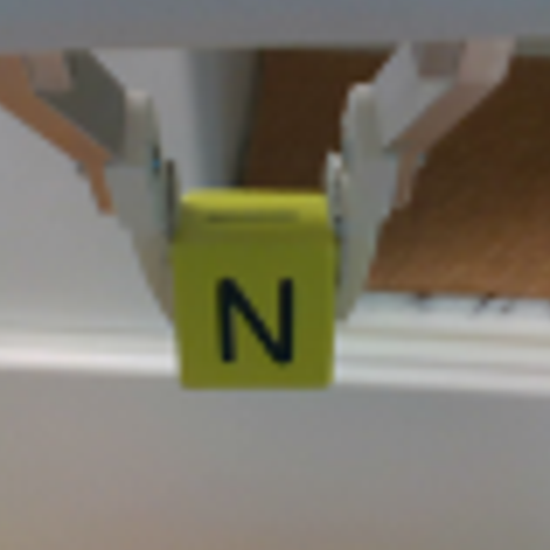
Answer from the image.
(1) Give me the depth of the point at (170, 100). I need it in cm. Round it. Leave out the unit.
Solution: 21
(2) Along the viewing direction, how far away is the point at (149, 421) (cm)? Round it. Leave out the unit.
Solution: 28
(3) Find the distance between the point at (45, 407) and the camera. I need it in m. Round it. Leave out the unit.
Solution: 0.28
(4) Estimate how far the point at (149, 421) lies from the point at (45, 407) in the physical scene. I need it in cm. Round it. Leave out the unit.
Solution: 4
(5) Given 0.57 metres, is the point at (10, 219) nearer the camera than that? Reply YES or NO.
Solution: YES
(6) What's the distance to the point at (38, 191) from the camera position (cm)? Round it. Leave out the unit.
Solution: 24
